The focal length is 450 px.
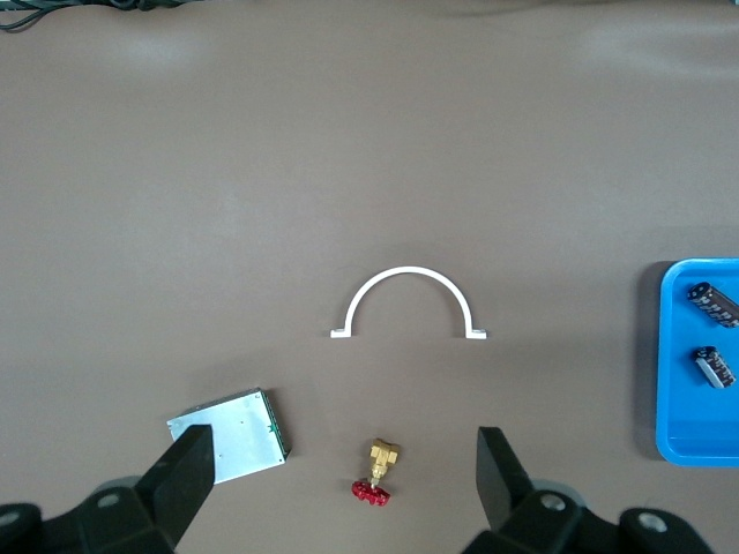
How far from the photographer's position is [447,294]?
59.0cm

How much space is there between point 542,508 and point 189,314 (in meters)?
0.577

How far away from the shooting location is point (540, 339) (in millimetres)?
590

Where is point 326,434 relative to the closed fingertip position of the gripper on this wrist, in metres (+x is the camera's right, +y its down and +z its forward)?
(-0.053, 0.145, 0.442)

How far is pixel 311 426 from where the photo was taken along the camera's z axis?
606 mm

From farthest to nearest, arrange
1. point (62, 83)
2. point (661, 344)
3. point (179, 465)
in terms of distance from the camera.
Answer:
point (62, 83) → point (661, 344) → point (179, 465)

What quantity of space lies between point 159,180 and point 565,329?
1.880 feet

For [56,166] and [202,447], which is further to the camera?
[56,166]

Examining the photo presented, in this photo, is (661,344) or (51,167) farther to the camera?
(51,167)

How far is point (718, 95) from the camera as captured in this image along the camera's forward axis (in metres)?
0.566

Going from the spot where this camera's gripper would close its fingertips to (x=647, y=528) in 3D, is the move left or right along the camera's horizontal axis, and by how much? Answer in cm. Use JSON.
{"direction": "right", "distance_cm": 6.8}

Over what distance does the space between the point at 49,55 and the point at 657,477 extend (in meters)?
0.987

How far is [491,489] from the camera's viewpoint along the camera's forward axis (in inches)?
5.18

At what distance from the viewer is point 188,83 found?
23.08 inches

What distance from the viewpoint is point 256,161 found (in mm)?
589

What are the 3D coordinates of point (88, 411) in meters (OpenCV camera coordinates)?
(-0.394, 0.179, 0.613)

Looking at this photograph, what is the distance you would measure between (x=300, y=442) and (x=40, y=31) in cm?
64.6

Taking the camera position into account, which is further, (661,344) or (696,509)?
(696,509)

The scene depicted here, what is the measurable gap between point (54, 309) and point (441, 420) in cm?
54.8

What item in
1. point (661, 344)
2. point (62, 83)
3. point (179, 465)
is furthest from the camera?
point (62, 83)

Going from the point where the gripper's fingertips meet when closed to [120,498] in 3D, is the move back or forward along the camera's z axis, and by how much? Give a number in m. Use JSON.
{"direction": "back", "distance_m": 0.058}

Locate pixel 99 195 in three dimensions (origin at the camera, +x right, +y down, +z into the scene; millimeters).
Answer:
(-368, -116, 597)

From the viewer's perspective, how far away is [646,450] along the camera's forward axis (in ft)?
1.945

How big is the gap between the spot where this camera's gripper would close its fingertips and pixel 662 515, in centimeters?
10.0

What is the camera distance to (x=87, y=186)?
597 mm

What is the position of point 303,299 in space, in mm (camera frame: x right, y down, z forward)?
(-93, 23, 597)

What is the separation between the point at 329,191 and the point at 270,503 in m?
0.435
